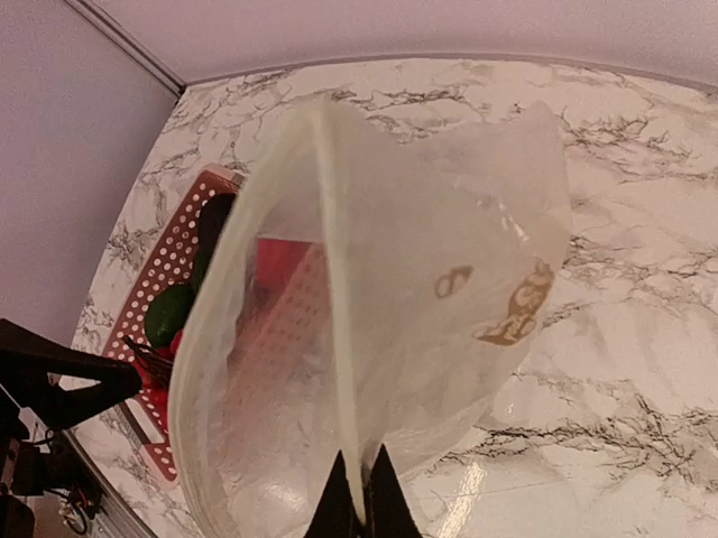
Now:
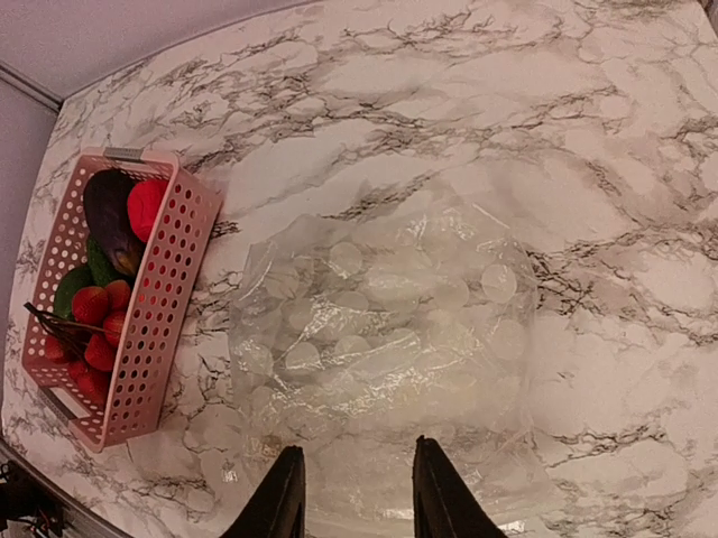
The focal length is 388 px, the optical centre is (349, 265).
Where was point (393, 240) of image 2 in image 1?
[528, 365]
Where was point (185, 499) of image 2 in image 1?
out of view
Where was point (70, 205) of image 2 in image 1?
[182, 219]
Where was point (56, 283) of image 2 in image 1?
[153, 294]
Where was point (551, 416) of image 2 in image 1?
out of view
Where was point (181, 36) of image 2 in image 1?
[327, 55]
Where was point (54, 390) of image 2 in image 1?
[128, 401]
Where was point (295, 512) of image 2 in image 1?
on the gripper
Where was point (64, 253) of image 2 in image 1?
[167, 266]
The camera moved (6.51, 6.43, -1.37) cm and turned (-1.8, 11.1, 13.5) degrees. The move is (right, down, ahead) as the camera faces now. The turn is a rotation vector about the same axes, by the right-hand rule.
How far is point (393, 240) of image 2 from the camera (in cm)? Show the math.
Match in image 1: (528, 365)
Lens distortion: too large to triangulate
Depth: about 32.6 cm
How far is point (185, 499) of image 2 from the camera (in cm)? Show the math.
Match in image 1: out of view, so can't triangulate
Depth: about 33.3 cm
